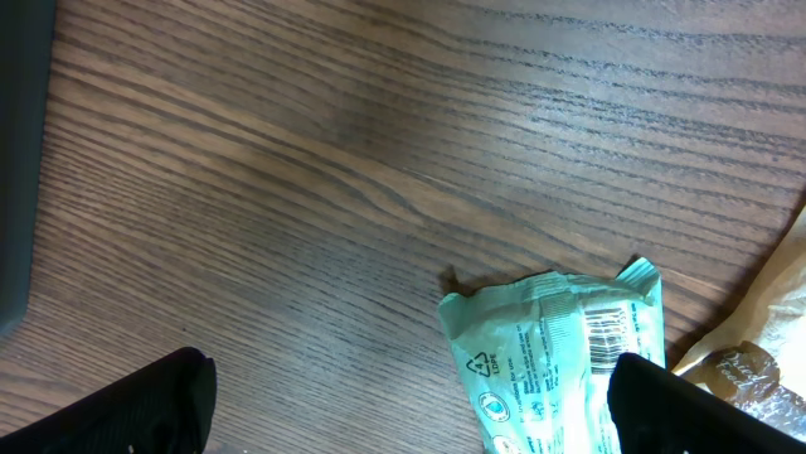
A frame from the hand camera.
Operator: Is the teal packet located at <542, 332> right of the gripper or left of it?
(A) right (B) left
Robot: (A) right
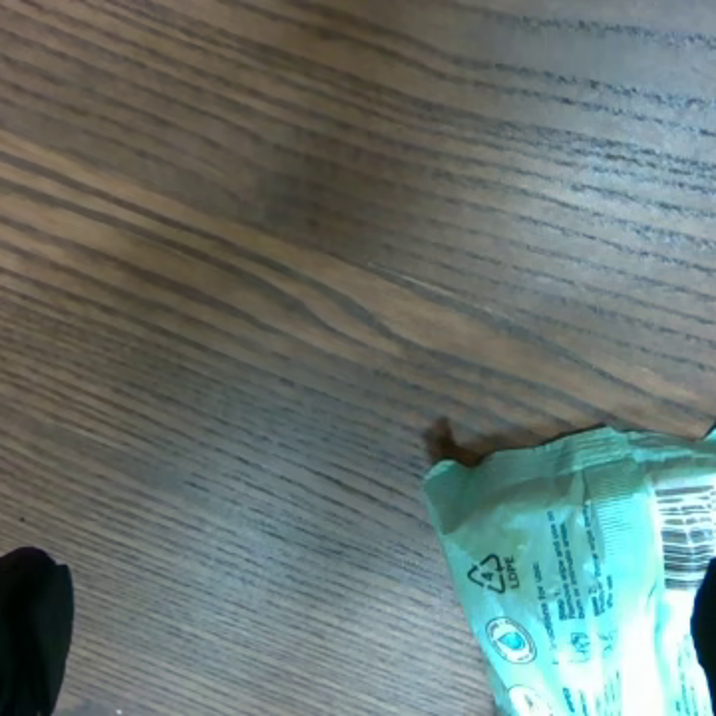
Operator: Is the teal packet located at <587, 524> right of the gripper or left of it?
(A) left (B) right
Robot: (B) right
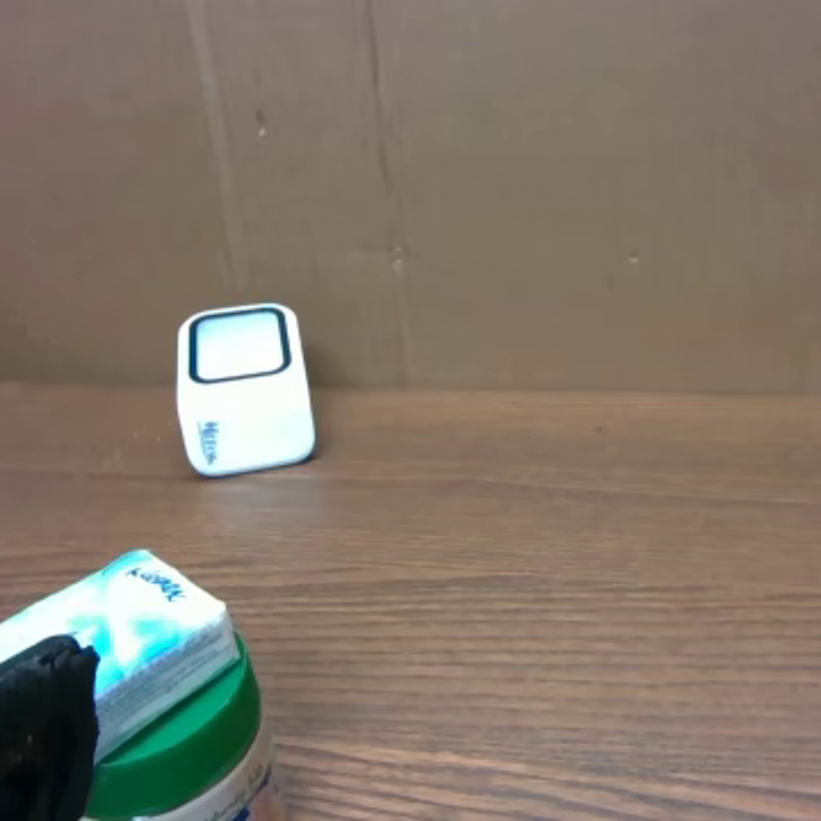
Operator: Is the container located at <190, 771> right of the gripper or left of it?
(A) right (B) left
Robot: (B) left
